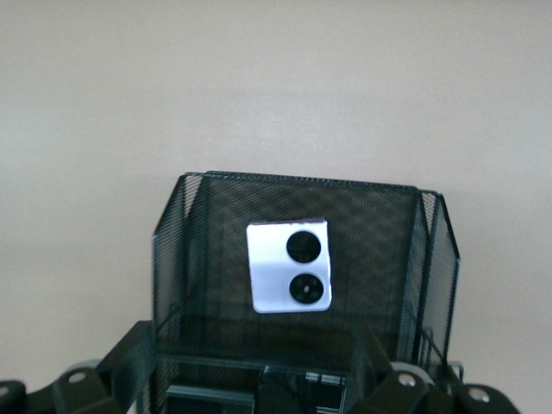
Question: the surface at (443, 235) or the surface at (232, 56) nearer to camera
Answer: The surface at (443, 235), it seems.

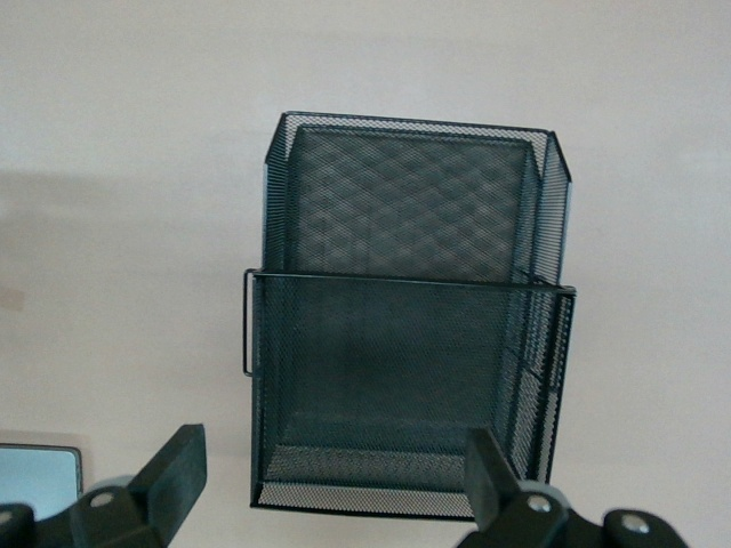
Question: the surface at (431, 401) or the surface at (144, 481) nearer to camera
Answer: The surface at (144, 481), it seems.

